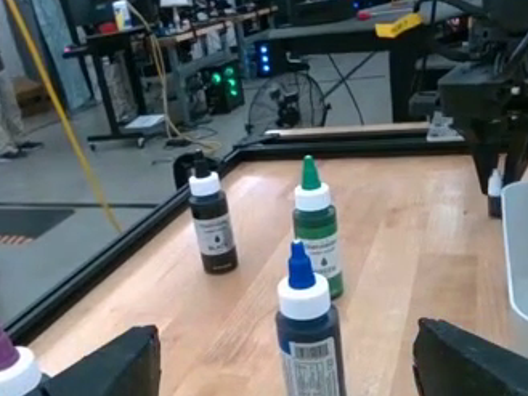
To push the purple-tipped bottle seen at (12, 375) away from the blue bottle seen at (307, 313), should I put my hand on the left or right side of the purple-tipped bottle seen at (12, 375), as seen from the camera? Answer: Right
If this photo were cut into a left photo and a right photo, which one, left or right, would the purple-tipped bottle seen at (12, 375) mostly be missing from? Answer: Right
